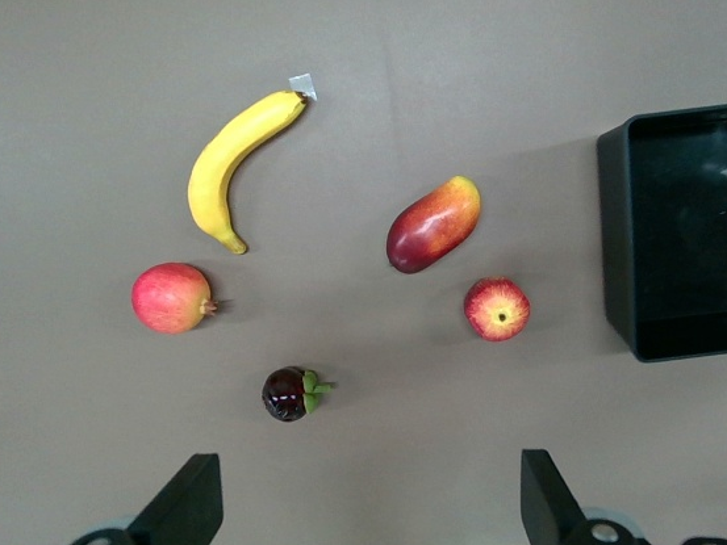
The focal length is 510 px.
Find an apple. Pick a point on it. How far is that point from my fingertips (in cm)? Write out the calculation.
Where the fingertips would meet: at (374, 463), depth ≈ 16.4 cm
Apple: at (497, 307), depth ≈ 53.6 cm
Forward = object depth - fingertip depth = 53.6 - 16.4 = 37.2 cm
Right of the fingertips ≈ 10.6 cm
Down from the fingertips ≈ -2.3 cm
Total distance = sqrt(forward^2 + right^2 + down^2) = sqrt(37.2^2 + 10.6^2 + (-2.3)^2) = 38.7 cm
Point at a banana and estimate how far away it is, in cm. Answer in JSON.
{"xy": [278, 110], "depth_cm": 52.1}
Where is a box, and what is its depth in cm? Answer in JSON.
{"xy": [710, 189], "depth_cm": 56.7}
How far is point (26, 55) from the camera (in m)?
0.54
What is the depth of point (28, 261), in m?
0.58
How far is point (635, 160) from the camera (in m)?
0.56
